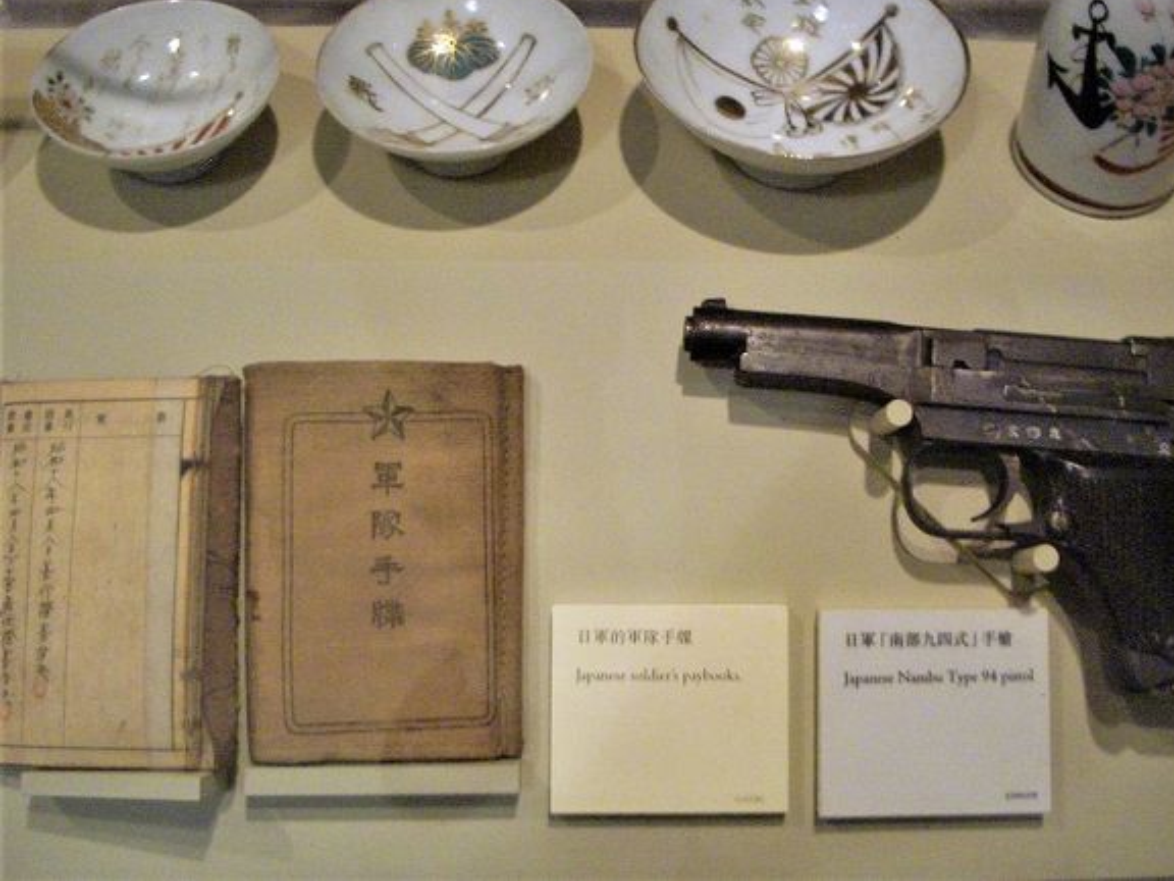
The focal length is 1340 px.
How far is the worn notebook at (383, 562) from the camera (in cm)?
45.3
